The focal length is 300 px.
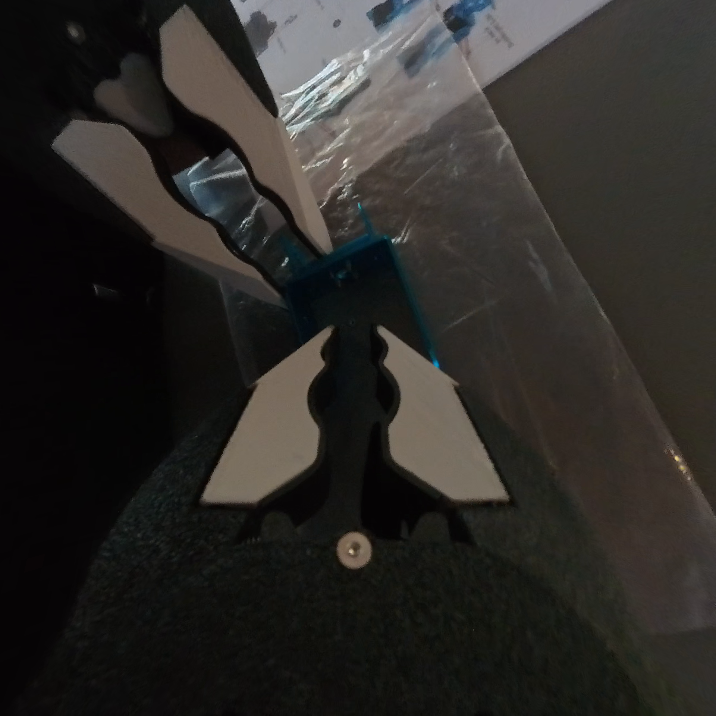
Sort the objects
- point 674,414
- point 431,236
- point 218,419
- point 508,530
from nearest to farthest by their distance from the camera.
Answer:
1. point 508,530
2. point 218,419
3. point 674,414
4. point 431,236

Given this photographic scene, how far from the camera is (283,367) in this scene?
103 millimetres

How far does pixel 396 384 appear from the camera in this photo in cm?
9.6

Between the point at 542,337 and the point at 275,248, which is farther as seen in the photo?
the point at 275,248

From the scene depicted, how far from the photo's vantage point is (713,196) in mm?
119

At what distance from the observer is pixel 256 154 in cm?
12.2

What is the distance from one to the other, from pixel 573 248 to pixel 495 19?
131 millimetres

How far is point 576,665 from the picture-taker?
4.0cm

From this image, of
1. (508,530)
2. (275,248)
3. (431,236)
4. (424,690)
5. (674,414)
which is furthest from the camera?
(275,248)

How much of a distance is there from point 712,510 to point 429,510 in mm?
123

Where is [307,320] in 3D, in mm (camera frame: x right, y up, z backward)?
(-27, 20, -159)

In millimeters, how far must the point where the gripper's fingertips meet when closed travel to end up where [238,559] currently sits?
115

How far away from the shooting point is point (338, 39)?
18.5cm

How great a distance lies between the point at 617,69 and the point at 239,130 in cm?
16.9

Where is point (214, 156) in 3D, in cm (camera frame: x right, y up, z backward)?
(-7.1, 10.0, -14.9)

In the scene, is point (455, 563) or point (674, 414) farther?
point (674, 414)

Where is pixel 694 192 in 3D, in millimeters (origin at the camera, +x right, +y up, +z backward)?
(136, 67, -121)

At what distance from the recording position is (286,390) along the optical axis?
0.093 meters

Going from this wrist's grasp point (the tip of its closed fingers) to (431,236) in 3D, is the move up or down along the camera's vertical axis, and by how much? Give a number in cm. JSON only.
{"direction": "up", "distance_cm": 4.7}

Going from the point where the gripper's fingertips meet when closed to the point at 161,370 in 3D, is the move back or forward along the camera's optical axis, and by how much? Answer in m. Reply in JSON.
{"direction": "forward", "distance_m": 0.049}

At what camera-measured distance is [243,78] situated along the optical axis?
113mm

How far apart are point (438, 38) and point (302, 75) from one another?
0.084m

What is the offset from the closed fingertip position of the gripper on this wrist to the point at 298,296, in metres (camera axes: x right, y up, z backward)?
(-0.030, 0.017, -0.003)

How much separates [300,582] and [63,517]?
173 mm

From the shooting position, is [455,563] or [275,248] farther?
[275,248]

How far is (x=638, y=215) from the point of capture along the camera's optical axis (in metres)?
0.126
